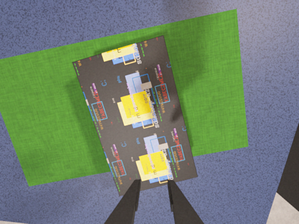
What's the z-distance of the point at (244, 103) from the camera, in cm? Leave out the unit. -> 27.1
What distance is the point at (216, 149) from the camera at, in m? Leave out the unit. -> 0.286
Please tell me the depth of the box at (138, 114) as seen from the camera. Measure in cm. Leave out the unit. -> 20.6
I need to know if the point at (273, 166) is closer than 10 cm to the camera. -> nope
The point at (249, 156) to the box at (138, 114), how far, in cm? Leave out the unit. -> 23.2
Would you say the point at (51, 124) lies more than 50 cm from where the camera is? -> nope
